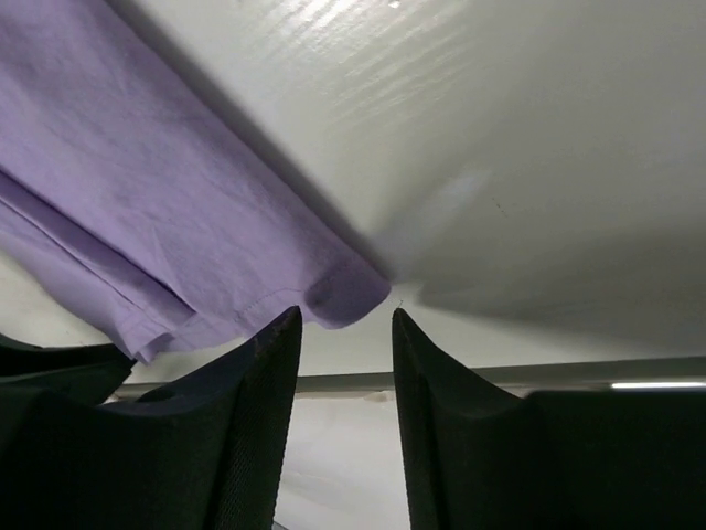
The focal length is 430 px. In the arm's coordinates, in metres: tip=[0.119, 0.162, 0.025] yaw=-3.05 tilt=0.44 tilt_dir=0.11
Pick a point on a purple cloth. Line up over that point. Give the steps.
Purple cloth: pixel (140, 210)
Where the gripper would land: (357, 297)
Gap right in the image: about -0.087 m
Gap up in the image: about 0.014 m
Image right, in the arm's axes = (cos(yaw), sin(yaw)) = (cos(-3.05), sin(-3.05)) = (-0.996, -0.091)
Image up, in the arm's axes = (-sin(yaw), cos(yaw)) = (0.091, -0.996)
Move = gap right * image right + gap up * image up = -0.087 * (-0.996, -0.091) + 0.014 * (0.091, -0.996) = (0.088, -0.006) m
Goal = tip + move = (0.119, 0.162) + (0.088, -0.006) = (0.207, 0.156) m
Length of the move = sqrt(0.088^2 + (-0.006)^2) = 0.088 m
Lined up before the move (within 0.02 m)? 0.088 >= 0.02, so no
